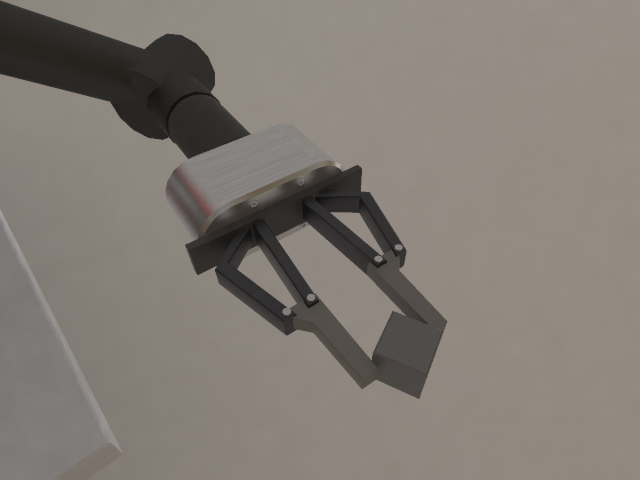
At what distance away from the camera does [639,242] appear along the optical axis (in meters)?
1.369

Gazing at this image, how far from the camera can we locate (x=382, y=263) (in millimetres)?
253

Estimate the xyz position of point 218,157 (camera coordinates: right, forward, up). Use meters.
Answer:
(-0.066, 0.292, 0.054)

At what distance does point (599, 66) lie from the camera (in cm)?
212.2

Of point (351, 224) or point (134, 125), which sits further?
point (351, 224)

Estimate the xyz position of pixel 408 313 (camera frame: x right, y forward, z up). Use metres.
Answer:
(0.048, 0.241, -0.040)

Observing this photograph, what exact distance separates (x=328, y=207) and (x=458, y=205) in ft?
4.232

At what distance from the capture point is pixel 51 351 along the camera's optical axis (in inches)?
15.68

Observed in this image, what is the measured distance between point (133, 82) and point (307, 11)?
8.579ft

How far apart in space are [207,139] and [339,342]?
17.7cm

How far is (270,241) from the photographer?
264 mm

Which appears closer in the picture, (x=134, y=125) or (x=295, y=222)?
(x=295, y=222)

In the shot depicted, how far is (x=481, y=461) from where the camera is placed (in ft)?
3.150

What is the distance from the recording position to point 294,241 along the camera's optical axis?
140.9cm

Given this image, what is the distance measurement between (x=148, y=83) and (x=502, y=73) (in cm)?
210.7

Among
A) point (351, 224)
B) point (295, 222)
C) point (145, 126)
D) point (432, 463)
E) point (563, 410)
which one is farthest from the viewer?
point (351, 224)

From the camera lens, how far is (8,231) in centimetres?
51.5
